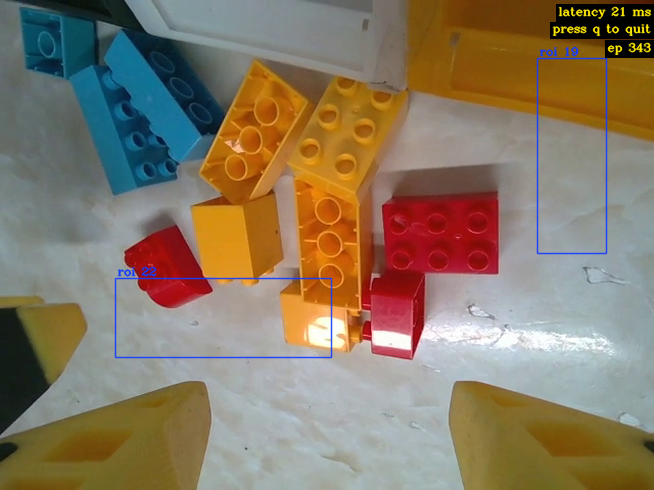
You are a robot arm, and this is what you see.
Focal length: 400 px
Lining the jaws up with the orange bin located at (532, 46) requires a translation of 5.9 cm to the right and 7.5 cm up.
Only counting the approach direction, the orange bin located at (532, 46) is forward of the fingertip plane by 6.2 cm.
